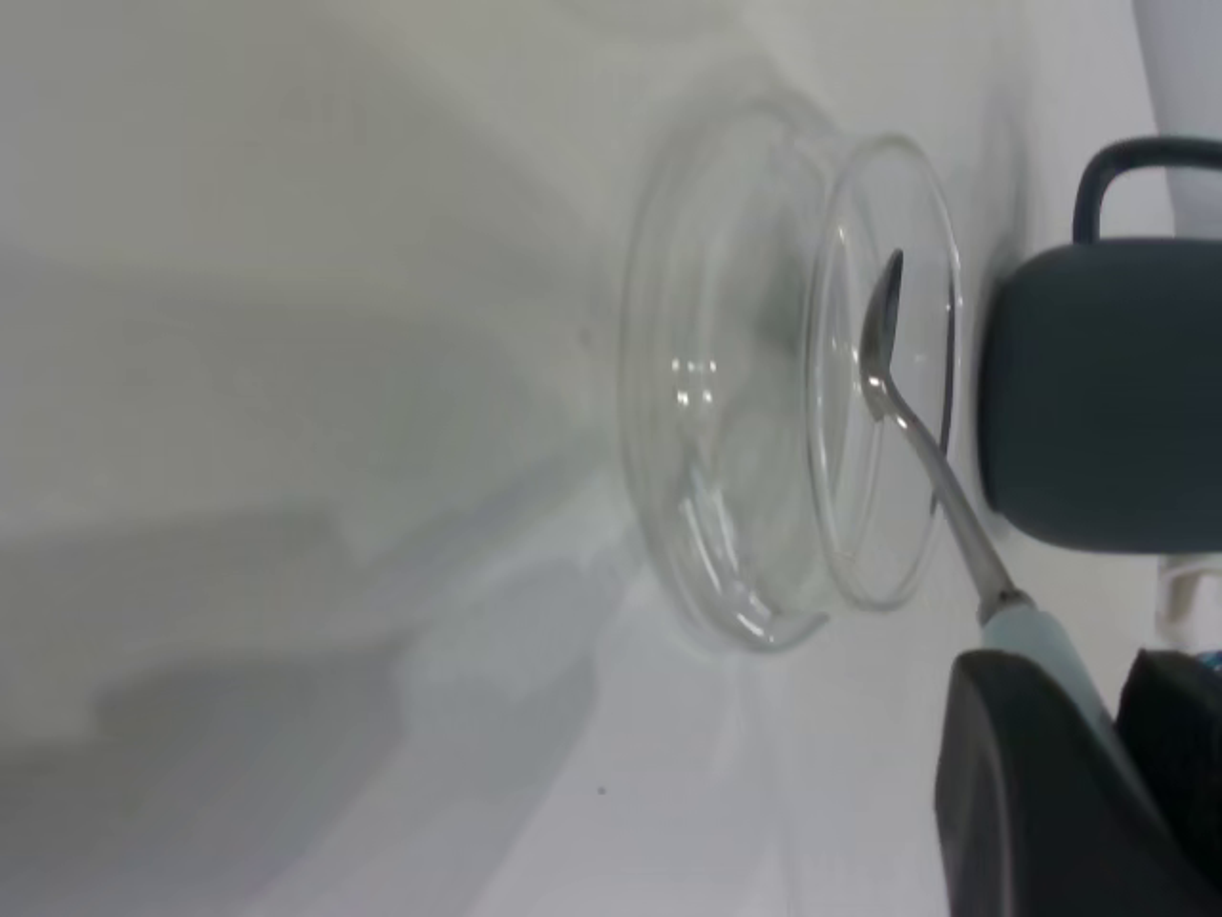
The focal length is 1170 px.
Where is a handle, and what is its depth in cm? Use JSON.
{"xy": [1121, 157], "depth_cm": 36.9}
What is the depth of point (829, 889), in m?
0.252
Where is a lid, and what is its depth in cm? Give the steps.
Position in the image: (783, 505)
Edges: (770, 649), (805, 102)
Apparent size = sqrt((805 - 770)^2 + (649 - 102)^2) = 548 px
True size ≈ 10.3 cm
Distance from the camera = focal length * true size / apparent size = 1170 * 10.3 / 548 = 22.0 cm
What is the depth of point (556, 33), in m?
0.150
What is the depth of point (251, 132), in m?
0.109
